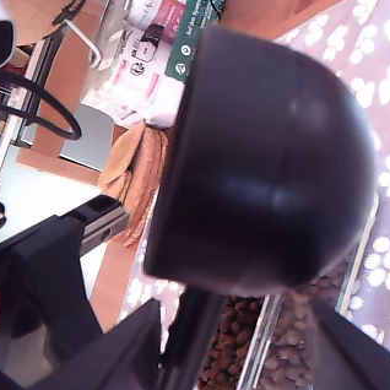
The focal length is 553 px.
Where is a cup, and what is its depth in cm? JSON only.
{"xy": [260, 160], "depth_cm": 8.1}
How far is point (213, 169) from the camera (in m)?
0.080
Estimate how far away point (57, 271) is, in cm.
17.1
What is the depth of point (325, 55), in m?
0.477
